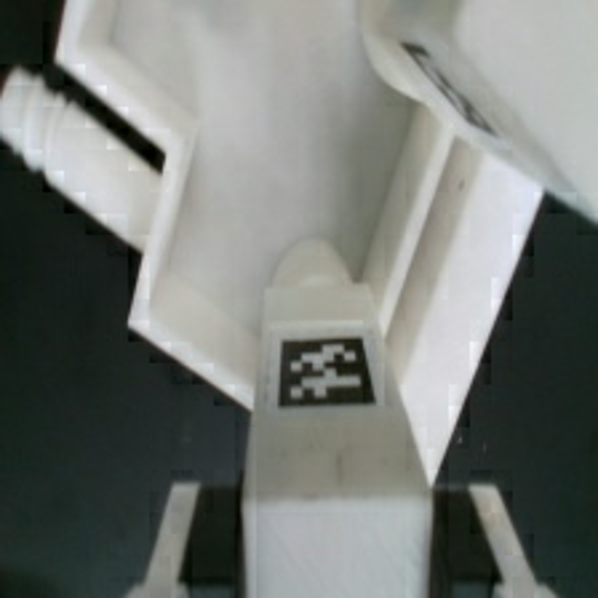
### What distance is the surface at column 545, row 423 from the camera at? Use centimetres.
17.6 centimetres

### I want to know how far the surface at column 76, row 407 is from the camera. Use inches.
6.2 inches

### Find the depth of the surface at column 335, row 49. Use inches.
5.5 inches

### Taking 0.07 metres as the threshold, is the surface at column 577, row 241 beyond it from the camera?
yes

